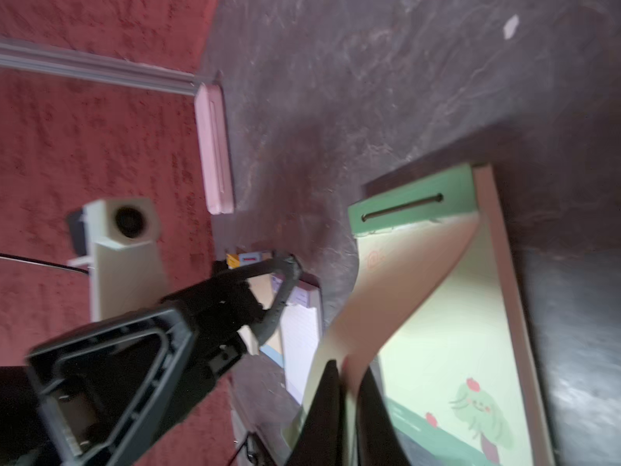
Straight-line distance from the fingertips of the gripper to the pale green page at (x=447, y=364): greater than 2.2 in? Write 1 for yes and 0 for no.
1
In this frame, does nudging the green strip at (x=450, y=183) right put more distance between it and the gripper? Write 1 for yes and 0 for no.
1
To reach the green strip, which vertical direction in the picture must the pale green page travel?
Up
